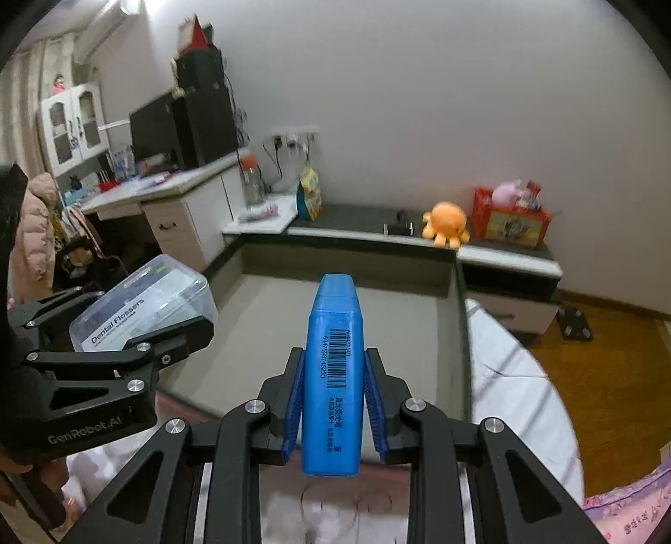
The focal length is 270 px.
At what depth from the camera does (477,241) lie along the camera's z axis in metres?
0.972

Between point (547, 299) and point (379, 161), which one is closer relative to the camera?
point (547, 299)

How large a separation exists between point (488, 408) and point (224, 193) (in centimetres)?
122.7

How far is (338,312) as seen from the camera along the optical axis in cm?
11.7

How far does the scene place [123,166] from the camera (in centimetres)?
145.0

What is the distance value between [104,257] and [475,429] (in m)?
1.919

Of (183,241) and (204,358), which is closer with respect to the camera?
(204,358)

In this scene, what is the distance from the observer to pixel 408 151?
3.514ft

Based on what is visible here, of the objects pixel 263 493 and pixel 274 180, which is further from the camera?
pixel 274 180

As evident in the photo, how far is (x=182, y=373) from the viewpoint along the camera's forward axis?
22.7 cm

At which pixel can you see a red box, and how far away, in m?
(509, 221), 0.905 m

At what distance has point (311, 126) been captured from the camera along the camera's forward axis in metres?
1.113

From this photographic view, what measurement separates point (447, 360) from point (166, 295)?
0.221 metres

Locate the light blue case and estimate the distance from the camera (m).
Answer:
(334, 366), 0.098 m

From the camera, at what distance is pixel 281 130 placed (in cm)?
115.8

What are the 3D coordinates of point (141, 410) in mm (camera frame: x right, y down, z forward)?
(-70, 49, 67)

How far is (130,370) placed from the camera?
0.081 m

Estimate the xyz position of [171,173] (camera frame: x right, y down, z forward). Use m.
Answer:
(-0.805, -0.503, 1.074)

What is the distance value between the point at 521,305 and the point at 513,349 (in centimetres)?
88.8
